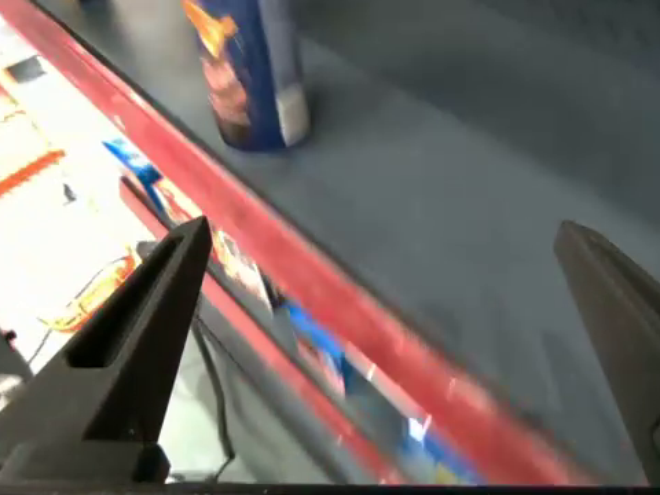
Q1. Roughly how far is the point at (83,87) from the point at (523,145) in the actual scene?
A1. About 38.2 cm.

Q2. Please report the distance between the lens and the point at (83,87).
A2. About 41.6 cm.

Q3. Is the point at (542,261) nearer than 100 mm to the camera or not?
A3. No.

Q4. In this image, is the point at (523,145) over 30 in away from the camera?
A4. No.

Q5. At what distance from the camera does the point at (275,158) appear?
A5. About 32.8 cm.

